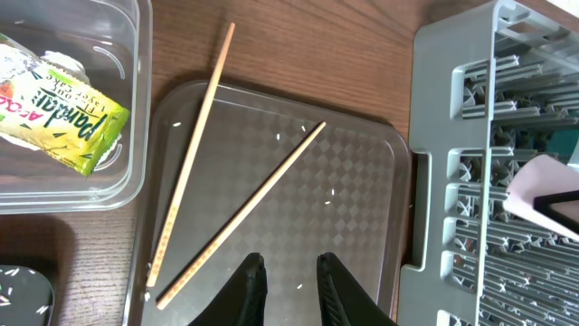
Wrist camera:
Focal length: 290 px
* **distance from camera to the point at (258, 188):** 29.8 cm
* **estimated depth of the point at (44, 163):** 22.2 cm
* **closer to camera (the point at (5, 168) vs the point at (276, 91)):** the point at (5, 168)
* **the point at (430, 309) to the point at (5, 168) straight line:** 43.6 cm
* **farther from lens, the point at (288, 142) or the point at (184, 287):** the point at (288, 142)
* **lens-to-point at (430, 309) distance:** 35.2 cm
